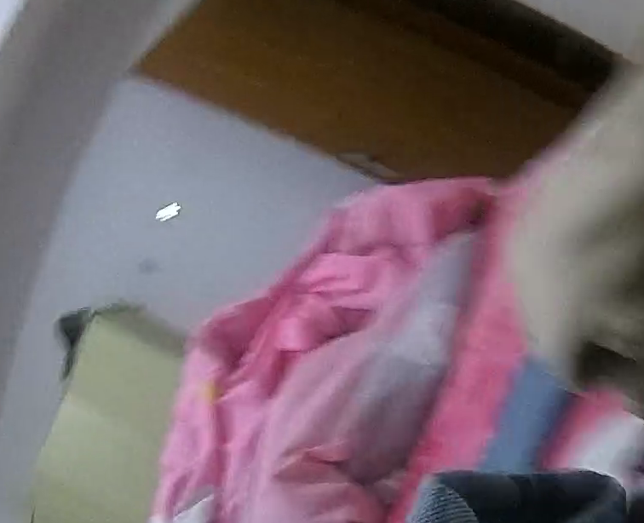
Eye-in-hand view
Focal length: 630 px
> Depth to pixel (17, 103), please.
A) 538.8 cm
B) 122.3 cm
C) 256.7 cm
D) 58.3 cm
C) 256.7 cm
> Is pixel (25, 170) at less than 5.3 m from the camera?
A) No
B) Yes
B) Yes
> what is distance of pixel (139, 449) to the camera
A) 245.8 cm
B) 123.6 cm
A) 245.8 cm
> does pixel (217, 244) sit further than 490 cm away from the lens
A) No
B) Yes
A) No
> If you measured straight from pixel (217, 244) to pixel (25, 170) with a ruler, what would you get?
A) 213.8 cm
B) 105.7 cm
B) 105.7 cm
